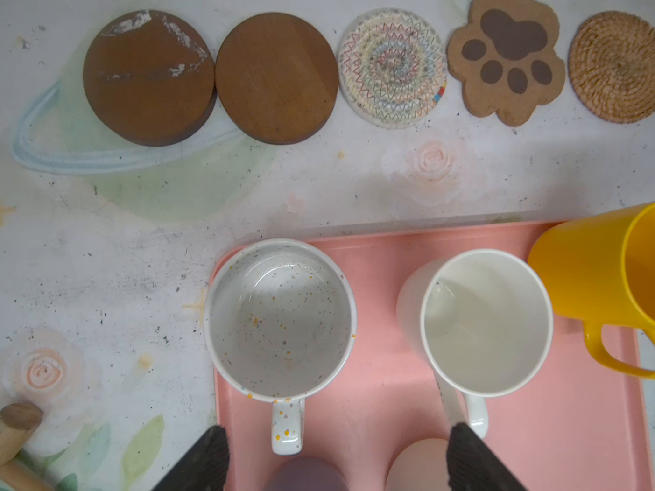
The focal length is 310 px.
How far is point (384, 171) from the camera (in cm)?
29.4
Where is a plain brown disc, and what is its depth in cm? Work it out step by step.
Location: (278, 69)
Edge pixels: (216, 78), (338, 78)
Span in pixels = 338 - 216 = 122 px
Actual span ≈ 10.7 cm
Depth = focal length · actual span / span in pixels = 310 · 10.7 / 122 = 27.2 cm
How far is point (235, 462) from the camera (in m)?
0.269
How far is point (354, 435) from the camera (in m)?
0.278
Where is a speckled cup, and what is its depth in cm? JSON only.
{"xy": [281, 312], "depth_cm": 27.0}
